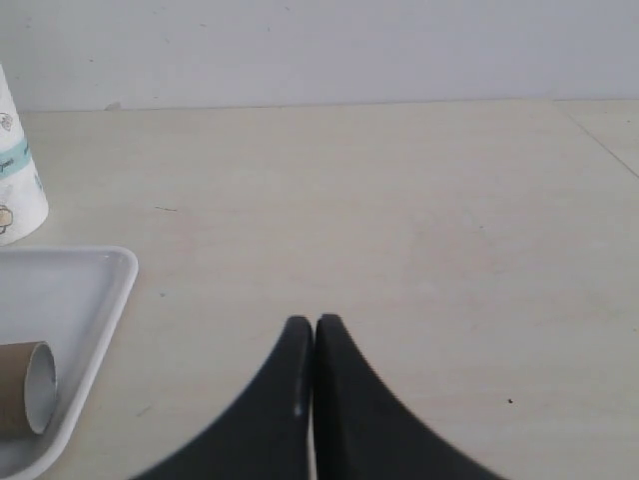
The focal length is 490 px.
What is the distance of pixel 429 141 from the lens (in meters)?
0.55

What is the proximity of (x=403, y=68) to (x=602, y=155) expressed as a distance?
244 millimetres

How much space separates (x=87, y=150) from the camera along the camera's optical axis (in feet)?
1.80

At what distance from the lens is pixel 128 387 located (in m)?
0.30

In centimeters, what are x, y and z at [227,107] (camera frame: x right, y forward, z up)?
(-11.8, 63.8, 14.4)

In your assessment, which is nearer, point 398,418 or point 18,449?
point 398,418

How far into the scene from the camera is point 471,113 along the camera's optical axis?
2.005 feet

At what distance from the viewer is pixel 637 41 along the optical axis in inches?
23.48

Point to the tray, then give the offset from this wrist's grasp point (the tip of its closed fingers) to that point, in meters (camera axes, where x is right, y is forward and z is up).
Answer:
(60, 290), offset (-0.189, 0.246, -0.021)

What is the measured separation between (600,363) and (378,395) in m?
0.28

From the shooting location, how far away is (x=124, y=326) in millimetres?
337

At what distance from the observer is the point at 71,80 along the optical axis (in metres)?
0.61

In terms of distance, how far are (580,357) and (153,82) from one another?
21.46 inches

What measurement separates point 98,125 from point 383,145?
346mm

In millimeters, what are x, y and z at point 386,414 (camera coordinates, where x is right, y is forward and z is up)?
(11, 76, -30)

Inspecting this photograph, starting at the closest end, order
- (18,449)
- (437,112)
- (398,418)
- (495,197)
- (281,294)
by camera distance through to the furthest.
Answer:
(398,418) < (18,449) < (281,294) < (495,197) < (437,112)

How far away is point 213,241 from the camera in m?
0.41

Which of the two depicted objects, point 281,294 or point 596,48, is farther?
point 596,48
